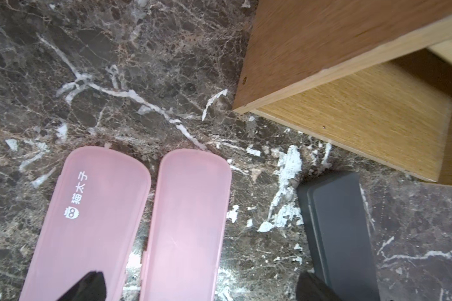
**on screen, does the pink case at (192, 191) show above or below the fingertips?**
above

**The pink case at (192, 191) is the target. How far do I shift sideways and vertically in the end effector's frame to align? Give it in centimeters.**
0.7 centimeters to the left and 2.9 centimeters down

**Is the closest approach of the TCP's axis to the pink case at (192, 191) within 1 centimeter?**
nope

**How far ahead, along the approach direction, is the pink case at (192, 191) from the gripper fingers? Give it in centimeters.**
11.0 centimeters

